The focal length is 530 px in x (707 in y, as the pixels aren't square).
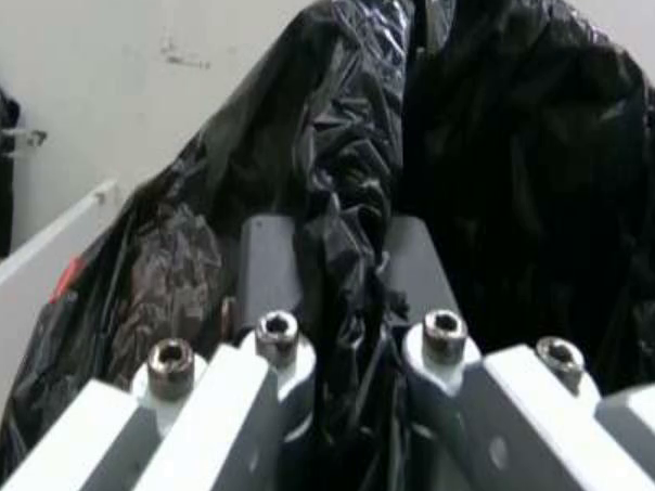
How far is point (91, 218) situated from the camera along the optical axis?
1.101 metres

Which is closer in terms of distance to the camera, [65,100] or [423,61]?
[423,61]

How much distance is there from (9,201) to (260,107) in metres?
1.432

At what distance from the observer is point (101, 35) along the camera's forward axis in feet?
4.306

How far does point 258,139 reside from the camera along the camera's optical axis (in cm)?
15.4

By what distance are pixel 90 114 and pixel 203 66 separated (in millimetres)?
319

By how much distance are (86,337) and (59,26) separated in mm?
1384

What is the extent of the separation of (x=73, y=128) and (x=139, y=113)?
18.2cm

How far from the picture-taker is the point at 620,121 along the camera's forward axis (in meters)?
0.211

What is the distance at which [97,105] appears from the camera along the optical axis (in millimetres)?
1343

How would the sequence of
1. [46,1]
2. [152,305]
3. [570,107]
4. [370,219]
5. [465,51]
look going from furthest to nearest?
[46,1] > [570,107] > [465,51] > [152,305] > [370,219]

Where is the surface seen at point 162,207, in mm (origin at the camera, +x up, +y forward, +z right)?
(9, 161, -52)

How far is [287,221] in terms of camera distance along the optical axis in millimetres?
130

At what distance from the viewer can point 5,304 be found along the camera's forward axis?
2.346 feet

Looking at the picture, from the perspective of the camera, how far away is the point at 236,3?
4.391 ft

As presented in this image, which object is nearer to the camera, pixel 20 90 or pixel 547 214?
pixel 547 214

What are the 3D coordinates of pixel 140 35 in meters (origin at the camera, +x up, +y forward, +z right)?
(0.417, 1.325, -0.494)

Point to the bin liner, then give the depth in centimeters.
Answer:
[517,142], 21.2 centimeters
